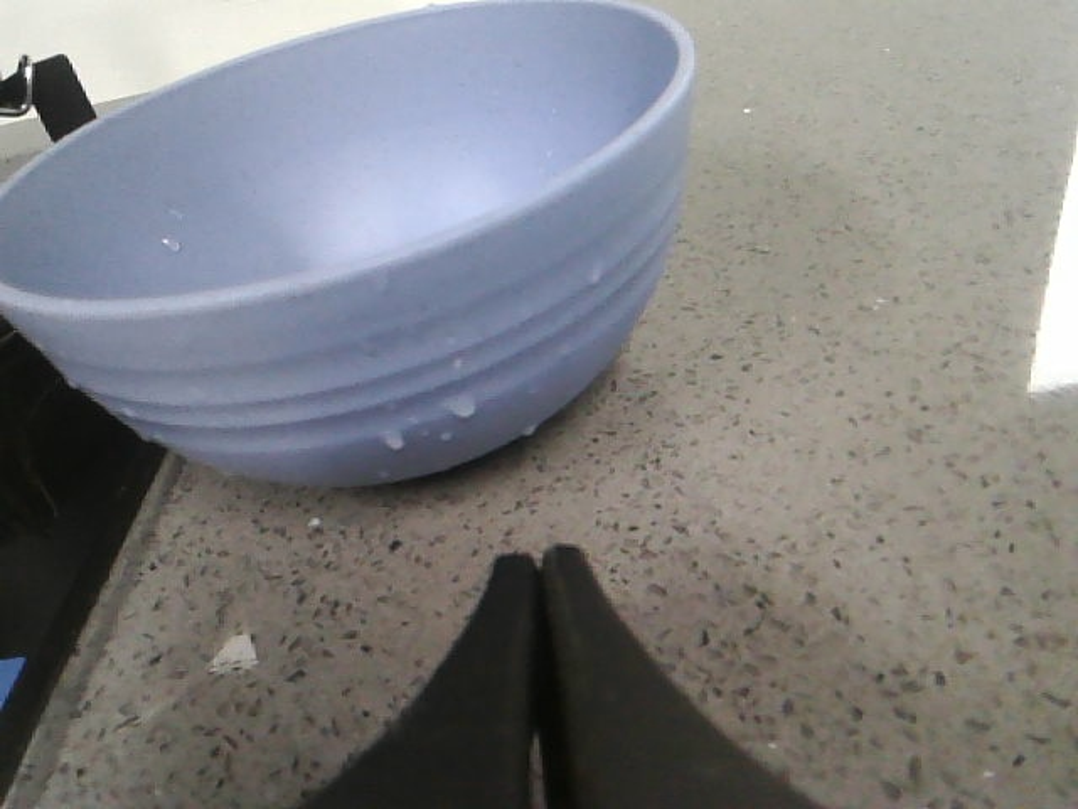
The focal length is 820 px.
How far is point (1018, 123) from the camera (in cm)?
27.3
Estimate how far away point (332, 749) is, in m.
0.141
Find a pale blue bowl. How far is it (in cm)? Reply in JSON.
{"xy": [354, 236], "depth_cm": 24.4}
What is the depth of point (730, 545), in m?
0.159
